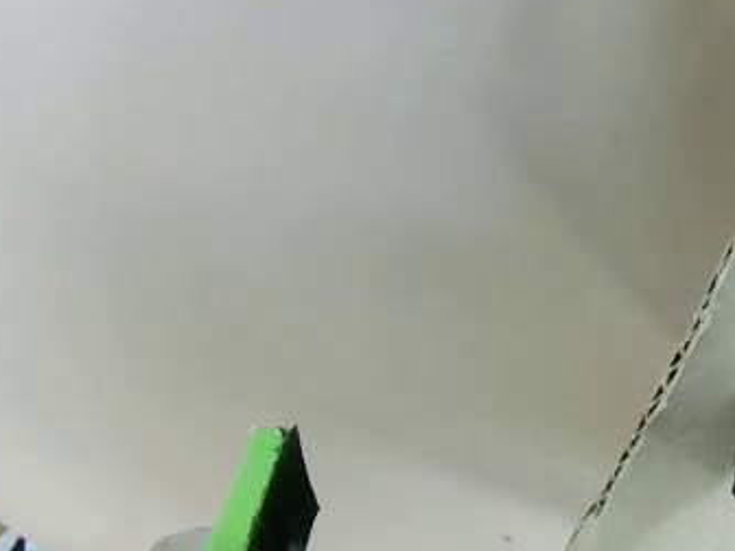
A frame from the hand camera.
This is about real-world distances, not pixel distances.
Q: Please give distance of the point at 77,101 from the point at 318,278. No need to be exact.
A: About 135 mm apart.
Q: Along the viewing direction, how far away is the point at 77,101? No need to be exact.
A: That's 335 mm.
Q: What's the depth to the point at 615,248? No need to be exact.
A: Roughly 296 mm from the viewpoint.
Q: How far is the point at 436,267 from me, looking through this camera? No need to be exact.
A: It's 316 mm away.
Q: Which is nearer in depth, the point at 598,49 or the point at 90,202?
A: It's the point at 598,49.
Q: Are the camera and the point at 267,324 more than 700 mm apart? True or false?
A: false
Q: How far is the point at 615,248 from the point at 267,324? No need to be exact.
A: Around 149 mm, point to point.
